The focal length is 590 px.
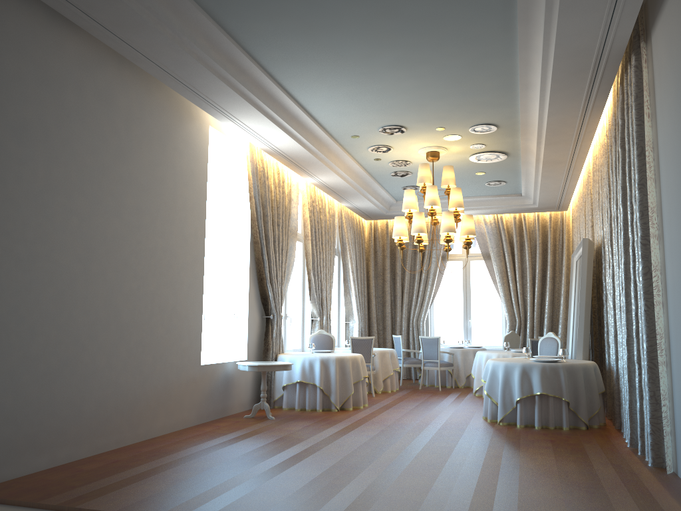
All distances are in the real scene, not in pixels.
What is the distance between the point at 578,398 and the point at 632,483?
2766 mm

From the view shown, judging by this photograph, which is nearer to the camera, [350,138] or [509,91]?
[509,91]

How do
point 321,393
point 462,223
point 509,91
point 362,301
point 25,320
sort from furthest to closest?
1. point 362,301
2. point 462,223
3. point 321,393
4. point 509,91
5. point 25,320

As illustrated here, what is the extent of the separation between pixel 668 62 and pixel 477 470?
397cm

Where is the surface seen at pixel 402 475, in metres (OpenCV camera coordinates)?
(0.54, 1.92, 5.15)

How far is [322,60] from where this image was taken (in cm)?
678

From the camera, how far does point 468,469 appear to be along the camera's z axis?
5.39m

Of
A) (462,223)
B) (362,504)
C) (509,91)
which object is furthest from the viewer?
(462,223)

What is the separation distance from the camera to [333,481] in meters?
4.94

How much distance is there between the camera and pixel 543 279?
1419 centimetres

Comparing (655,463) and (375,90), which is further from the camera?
(375,90)

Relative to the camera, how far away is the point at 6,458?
4.87m

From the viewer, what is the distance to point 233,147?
923 cm

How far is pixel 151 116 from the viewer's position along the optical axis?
6.94 meters

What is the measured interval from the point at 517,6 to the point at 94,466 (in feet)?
19.1

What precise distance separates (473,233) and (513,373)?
257 centimetres

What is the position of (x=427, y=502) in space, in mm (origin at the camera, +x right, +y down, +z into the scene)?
(641, 1825, 4356)

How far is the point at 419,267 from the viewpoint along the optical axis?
1490 centimetres

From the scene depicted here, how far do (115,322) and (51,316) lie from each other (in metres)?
0.89

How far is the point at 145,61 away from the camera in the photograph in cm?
624

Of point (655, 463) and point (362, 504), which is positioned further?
point (655, 463)

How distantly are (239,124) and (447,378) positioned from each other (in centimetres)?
740

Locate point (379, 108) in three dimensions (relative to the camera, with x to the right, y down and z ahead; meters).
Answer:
(0.54, -2.06, 8.23)
